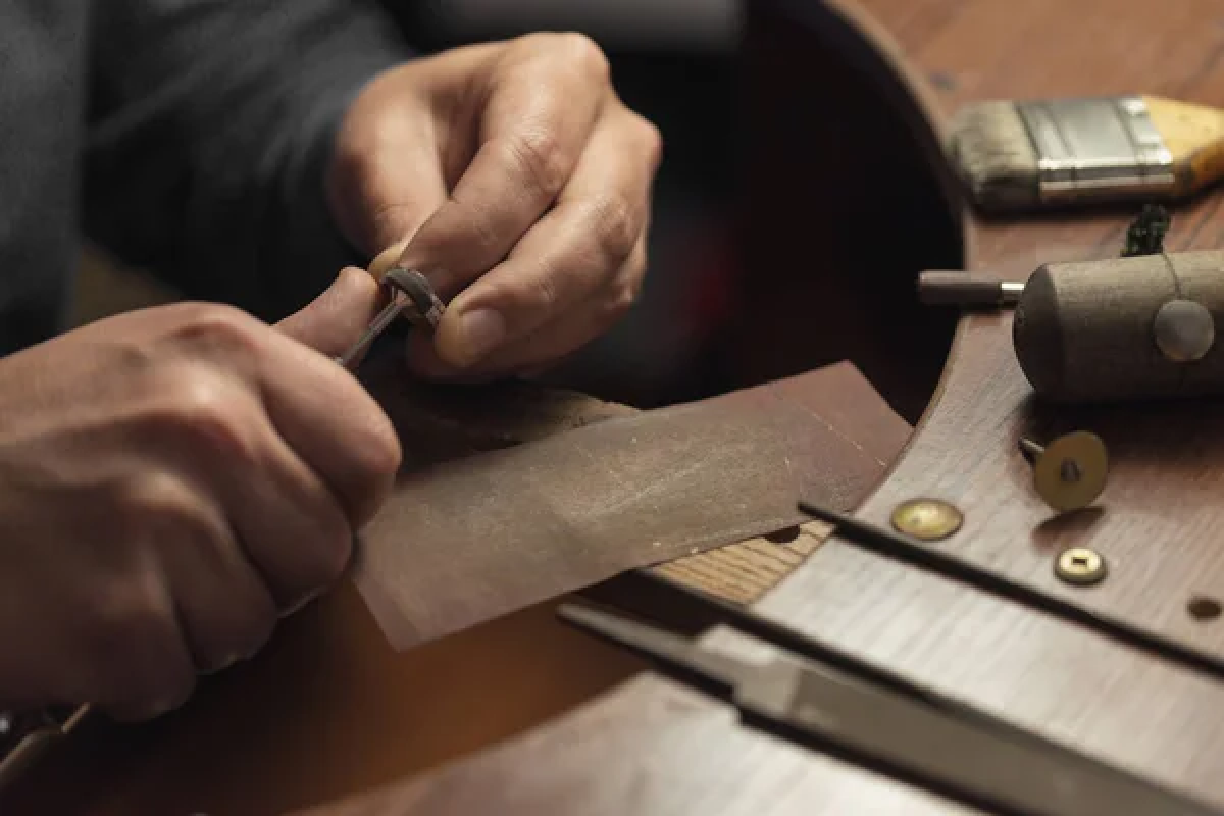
what depth is the brush metal ferrule near (1096, 147) at
Answer in metres. Reply in plain English. Somewhere near 0.681 meters.
length the brush metal ferrule near (1096, 147) please
Answer in metres. Reply in plain English. around 0.047 meters
How wide should I open the fingers to get around the round metal disc near (1072, 472) (metres)? Reply in plain English. It measures about 0.021 meters.
What's the camera's distance to the round metal disc near (1072, 472) (metres)? Reply in plain English. Close to 0.556 meters.
